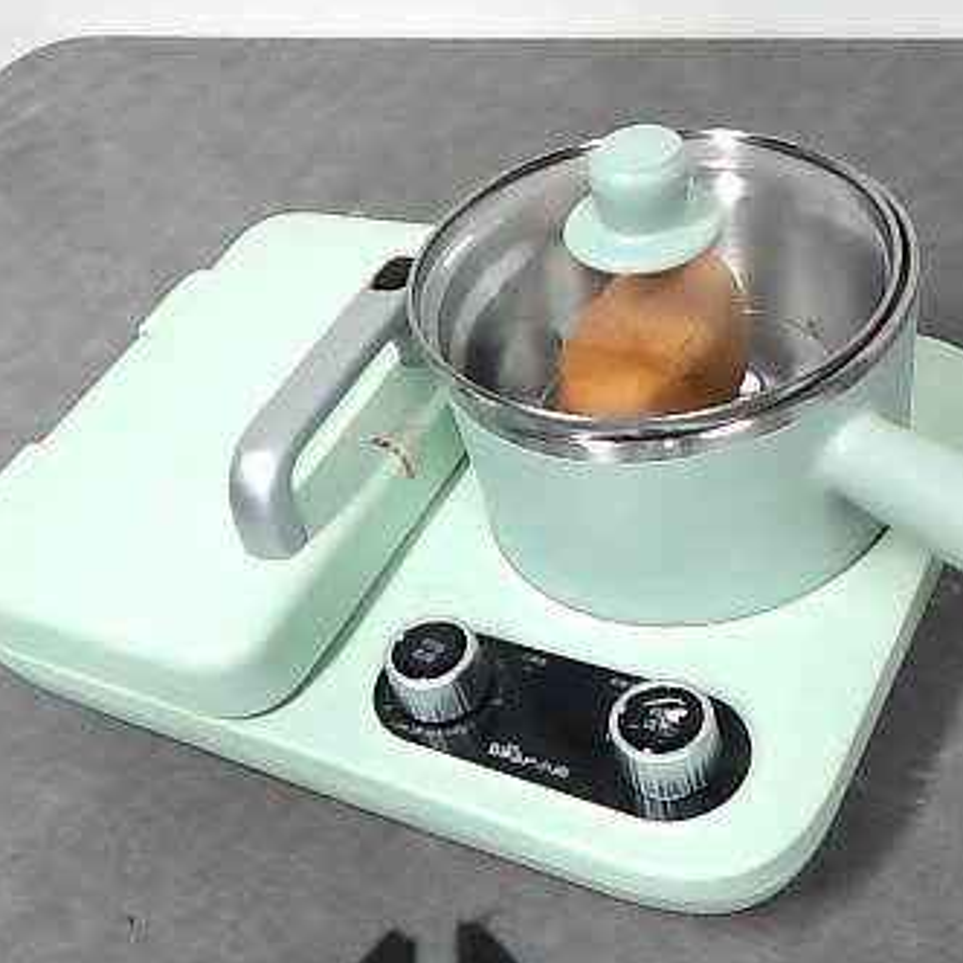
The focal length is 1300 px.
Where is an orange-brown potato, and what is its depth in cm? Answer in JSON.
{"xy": [659, 343], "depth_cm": 41.5}
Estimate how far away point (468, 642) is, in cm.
44.1
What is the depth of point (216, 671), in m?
0.457
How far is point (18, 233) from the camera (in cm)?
87.0
